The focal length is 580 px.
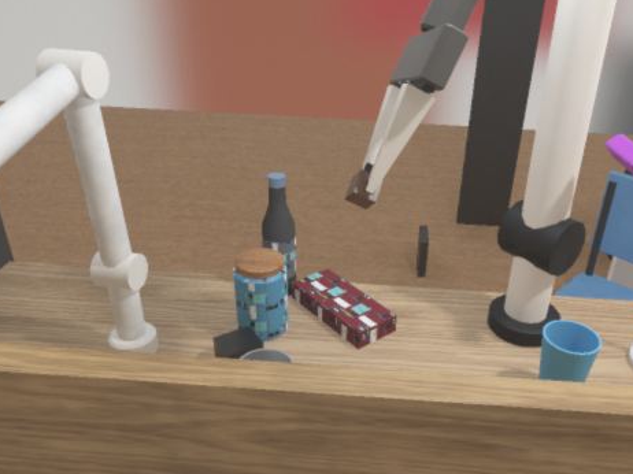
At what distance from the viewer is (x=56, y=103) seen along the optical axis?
2.243ft

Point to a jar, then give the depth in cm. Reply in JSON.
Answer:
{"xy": [261, 292], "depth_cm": 92.5}

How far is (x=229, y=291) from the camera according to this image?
1114 millimetres

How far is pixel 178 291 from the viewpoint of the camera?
43.88 inches

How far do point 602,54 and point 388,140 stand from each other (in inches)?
14.68

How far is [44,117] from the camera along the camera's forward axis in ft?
2.184

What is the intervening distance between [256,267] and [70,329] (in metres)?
0.348

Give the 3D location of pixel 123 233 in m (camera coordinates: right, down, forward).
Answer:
(-0.271, -0.004, 0.850)

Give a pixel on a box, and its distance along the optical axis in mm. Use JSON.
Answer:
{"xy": [344, 308], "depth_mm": 997}

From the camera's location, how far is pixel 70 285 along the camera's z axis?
1.134m

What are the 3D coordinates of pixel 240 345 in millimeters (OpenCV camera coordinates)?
(-116, 168, 902)

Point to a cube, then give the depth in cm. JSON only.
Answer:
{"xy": [359, 192], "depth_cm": 62.9}

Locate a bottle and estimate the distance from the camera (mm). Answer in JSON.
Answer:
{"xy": [280, 226], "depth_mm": 1028}

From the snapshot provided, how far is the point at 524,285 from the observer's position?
93.1cm

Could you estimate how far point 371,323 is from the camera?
0.958m

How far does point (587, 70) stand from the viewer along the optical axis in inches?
29.85

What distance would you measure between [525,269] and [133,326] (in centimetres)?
62.4
